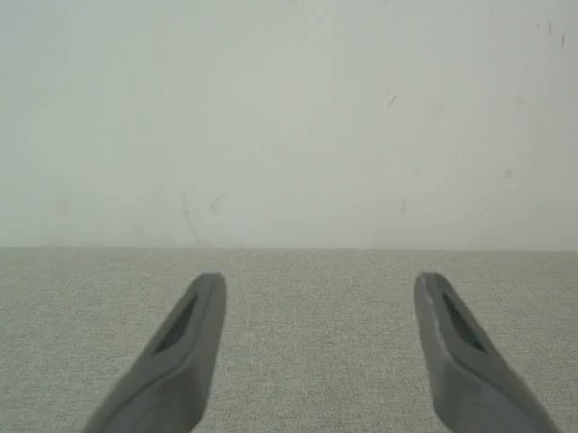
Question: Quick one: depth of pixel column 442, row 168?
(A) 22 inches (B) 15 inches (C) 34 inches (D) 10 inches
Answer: (A)

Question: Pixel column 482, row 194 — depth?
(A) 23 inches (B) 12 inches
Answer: (A)

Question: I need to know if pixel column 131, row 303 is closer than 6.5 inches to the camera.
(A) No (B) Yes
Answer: (A)

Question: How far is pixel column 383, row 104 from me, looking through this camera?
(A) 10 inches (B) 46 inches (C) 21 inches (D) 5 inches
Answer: (C)

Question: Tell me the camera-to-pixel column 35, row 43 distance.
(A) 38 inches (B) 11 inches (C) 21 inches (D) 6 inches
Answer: (C)

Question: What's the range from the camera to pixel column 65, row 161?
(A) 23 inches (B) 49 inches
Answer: (A)

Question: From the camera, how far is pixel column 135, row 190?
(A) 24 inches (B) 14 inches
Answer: (A)

